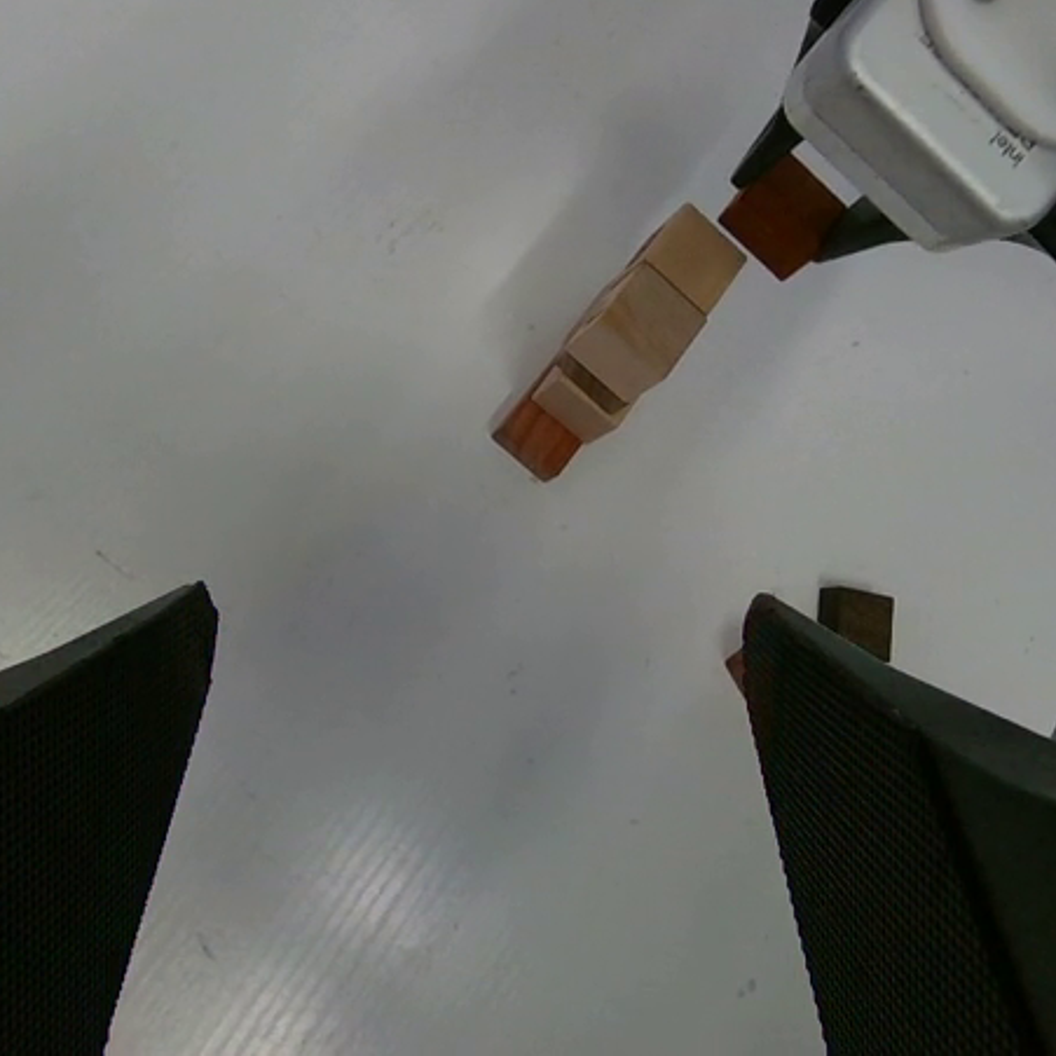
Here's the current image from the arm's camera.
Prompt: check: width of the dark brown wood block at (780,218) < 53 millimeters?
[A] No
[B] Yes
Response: [B]

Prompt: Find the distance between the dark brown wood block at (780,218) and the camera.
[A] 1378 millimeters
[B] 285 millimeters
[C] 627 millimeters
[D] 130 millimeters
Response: [B]

